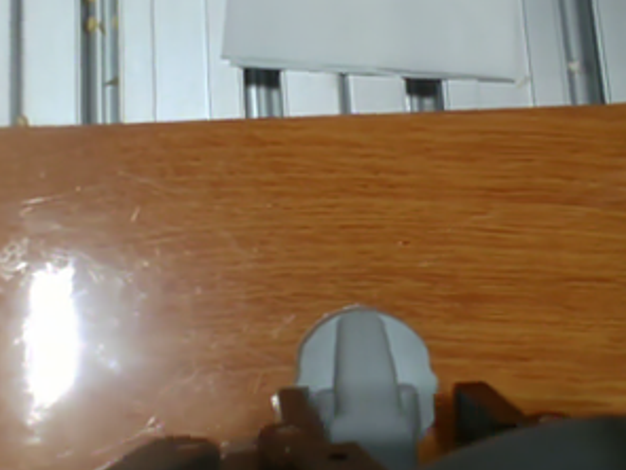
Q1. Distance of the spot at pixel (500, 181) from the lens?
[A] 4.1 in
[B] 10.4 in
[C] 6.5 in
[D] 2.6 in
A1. B

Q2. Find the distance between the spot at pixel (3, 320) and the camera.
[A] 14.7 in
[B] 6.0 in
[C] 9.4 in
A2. C

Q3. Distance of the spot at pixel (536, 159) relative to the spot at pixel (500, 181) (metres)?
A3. 0.012 m

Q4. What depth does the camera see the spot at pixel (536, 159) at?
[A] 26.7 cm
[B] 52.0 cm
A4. A

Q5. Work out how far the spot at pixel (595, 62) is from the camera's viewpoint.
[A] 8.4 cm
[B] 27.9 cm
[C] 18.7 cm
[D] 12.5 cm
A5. B

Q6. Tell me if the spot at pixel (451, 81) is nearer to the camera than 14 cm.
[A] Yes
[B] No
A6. B

